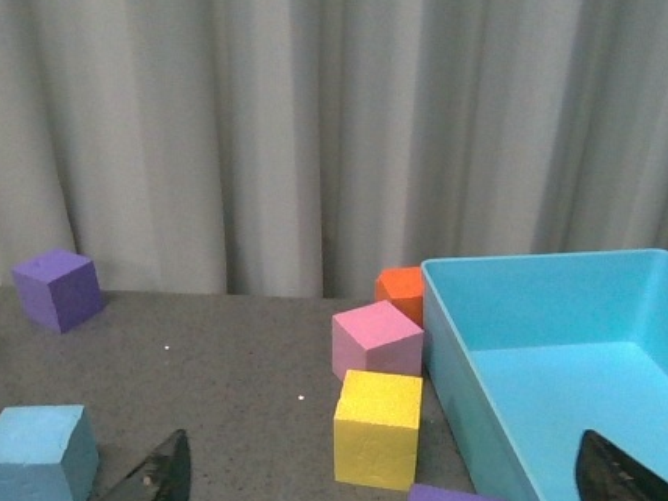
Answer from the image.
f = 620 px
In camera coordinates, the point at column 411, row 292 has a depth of 59 centimeters.
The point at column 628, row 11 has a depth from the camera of 62 centimeters.
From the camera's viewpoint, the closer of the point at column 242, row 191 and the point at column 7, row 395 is the point at column 7, row 395.
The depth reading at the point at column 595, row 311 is 60 centimeters.
